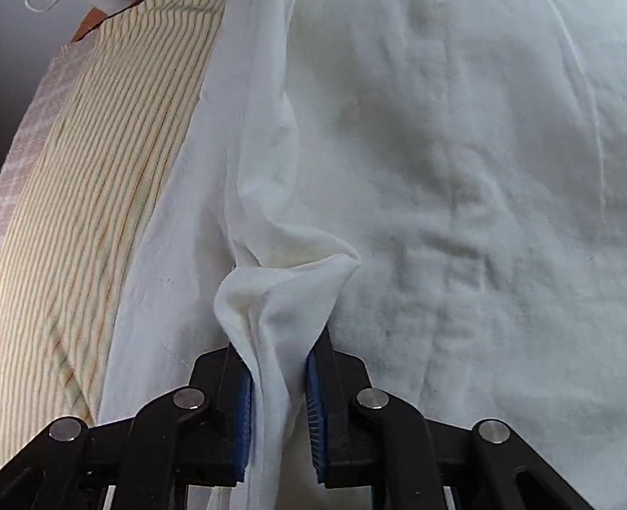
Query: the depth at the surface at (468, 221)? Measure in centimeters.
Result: 10.9 cm
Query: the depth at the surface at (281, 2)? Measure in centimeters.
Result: 13.9 cm
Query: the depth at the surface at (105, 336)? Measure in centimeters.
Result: 16.9 cm
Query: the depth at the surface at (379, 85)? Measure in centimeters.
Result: 13.0 cm
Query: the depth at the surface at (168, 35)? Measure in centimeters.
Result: 23.0 cm
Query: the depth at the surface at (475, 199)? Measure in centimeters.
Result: 11.0 cm
